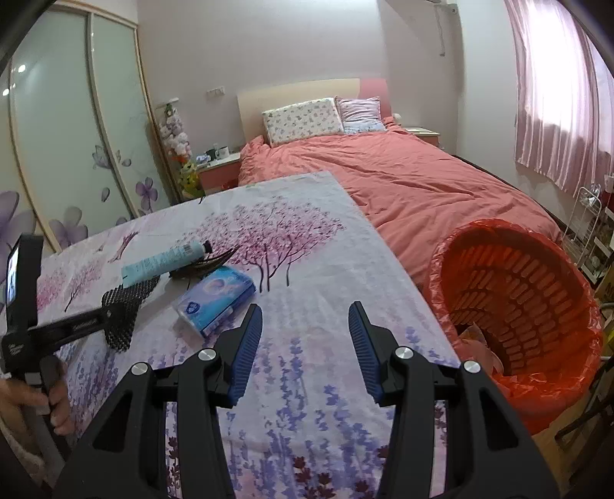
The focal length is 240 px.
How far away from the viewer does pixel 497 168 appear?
1.91 meters

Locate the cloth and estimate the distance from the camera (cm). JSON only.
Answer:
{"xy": [307, 249], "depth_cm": 28.1}

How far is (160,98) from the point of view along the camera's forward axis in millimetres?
1616

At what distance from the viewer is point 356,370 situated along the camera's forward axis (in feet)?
0.52

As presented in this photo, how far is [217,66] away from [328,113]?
1171 mm

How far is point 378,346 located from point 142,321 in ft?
0.85

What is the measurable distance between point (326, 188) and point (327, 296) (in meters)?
0.25

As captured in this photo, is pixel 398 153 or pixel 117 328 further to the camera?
pixel 398 153

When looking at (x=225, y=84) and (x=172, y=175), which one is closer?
(x=225, y=84)

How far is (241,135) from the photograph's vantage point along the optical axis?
2041mm

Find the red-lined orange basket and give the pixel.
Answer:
(518, 292)

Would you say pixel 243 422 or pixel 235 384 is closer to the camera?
pixel 235 384

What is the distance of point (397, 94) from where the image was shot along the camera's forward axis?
202.0 cm

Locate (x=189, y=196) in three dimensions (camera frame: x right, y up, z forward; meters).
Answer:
(-1.160, 0.522, 2.099)

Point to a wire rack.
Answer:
(587,231)

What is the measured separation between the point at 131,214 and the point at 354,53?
2468 mm

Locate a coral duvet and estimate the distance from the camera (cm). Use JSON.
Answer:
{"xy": [403, 180], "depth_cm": 103.8}

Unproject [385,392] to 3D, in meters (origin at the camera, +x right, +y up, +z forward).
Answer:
(0.023, -0.043, 0.059)

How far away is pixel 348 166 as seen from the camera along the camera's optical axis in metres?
1.27

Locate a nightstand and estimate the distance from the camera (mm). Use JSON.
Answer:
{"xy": [218, 168], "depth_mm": 1864}

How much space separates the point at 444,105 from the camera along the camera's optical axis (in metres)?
2.13

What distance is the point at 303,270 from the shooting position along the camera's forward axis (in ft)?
0.83

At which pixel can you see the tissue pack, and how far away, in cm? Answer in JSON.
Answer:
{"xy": [215, 299], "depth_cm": 20.6}
